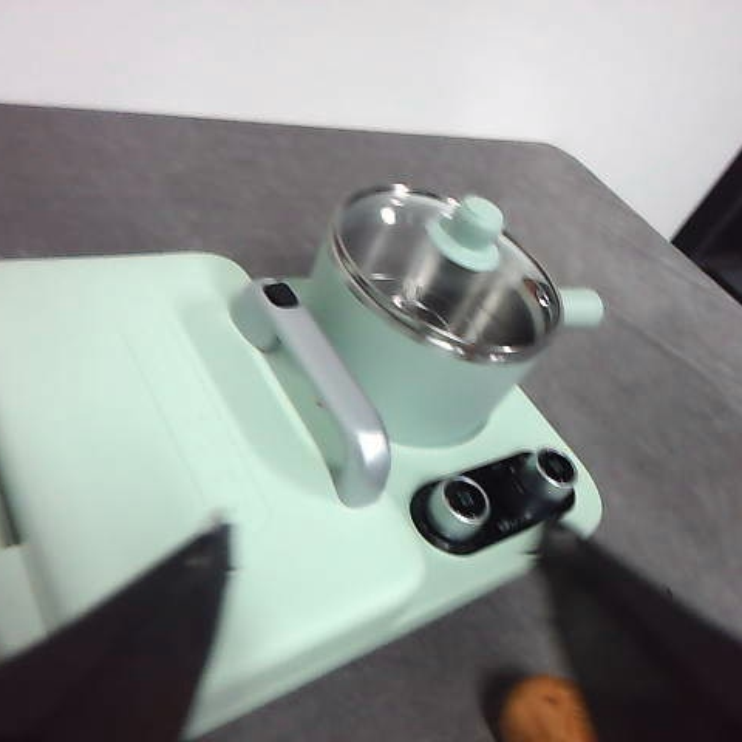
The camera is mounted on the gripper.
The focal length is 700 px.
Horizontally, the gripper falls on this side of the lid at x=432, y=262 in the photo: left
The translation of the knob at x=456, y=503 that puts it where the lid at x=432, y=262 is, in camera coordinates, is 0 in left, 6 in up and 1 in forward.
